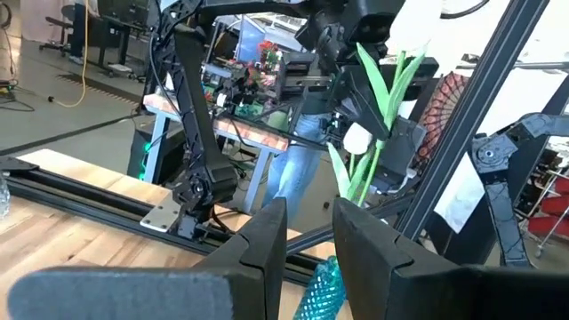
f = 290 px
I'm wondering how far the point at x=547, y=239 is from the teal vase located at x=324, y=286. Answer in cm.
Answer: About 485.8 cm.
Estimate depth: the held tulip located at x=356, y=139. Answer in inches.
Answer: About 13.0 in.
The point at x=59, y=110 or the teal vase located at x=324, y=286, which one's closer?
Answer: The teal vase located at x=324, y=286.
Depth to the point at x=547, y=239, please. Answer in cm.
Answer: About 376.4 cm.
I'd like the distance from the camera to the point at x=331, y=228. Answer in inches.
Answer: About 19.5 in.
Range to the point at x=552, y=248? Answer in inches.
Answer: About 148.2 in.
